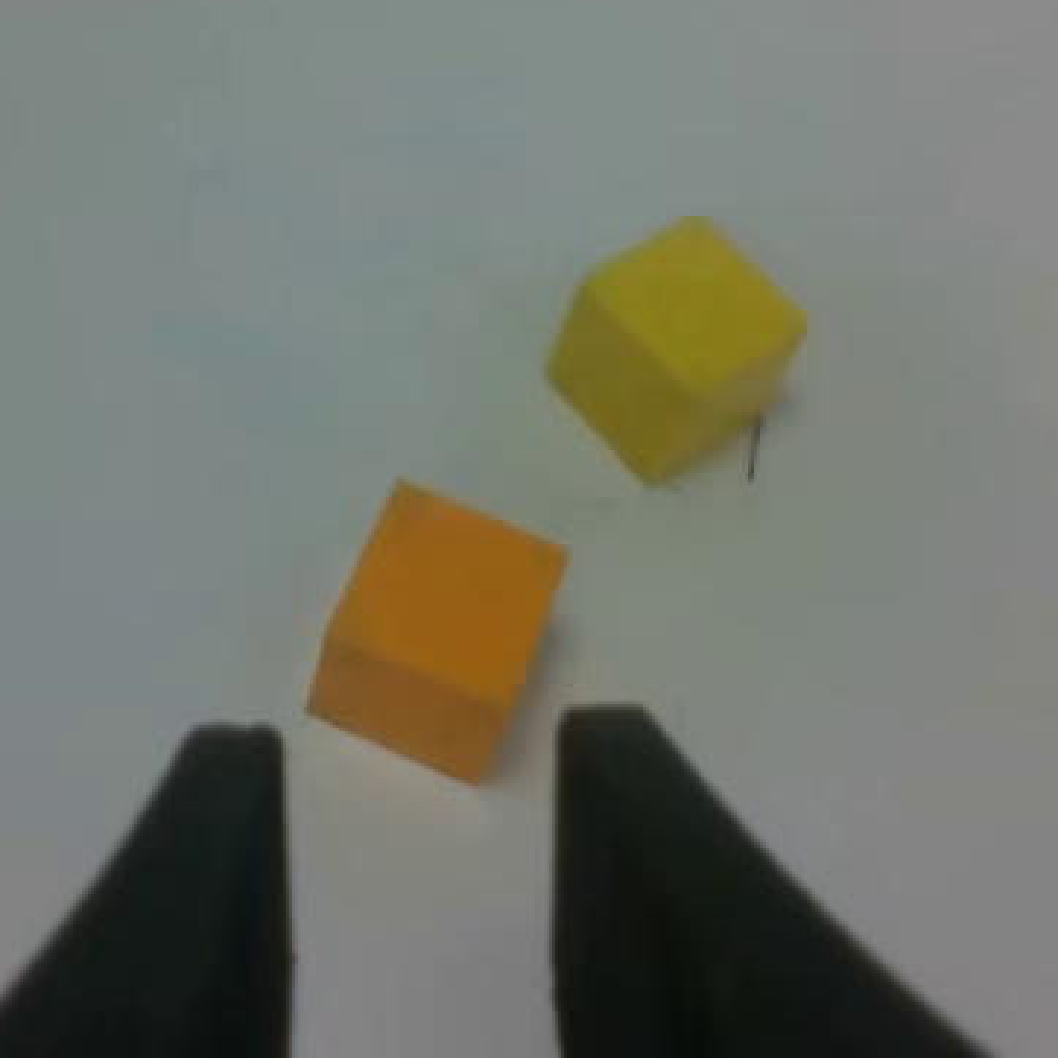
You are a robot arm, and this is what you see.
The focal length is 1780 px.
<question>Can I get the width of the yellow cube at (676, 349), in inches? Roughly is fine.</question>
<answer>It measures about 2in.</answer>
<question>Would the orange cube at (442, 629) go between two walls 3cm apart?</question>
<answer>No</answer>
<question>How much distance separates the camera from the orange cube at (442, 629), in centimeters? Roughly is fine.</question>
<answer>It's 36cm away.</answer>
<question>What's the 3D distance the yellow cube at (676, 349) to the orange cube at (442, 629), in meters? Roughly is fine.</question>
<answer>0.09m</answer>
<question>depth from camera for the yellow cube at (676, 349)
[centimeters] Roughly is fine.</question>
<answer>Somewhere near 41cm.</answer>
